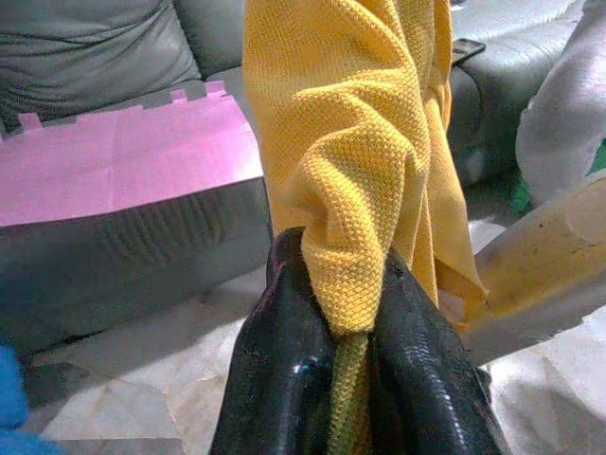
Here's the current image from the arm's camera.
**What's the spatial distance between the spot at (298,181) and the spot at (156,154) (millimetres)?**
about 766 mm

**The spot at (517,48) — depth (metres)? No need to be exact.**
about 0.89 m

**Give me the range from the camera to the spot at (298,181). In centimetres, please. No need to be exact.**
about 8 cm

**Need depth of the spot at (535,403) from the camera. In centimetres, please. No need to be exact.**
about 73 cm

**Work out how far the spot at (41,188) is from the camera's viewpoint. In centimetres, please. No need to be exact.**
about 69 cm

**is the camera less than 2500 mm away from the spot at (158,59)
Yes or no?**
yes

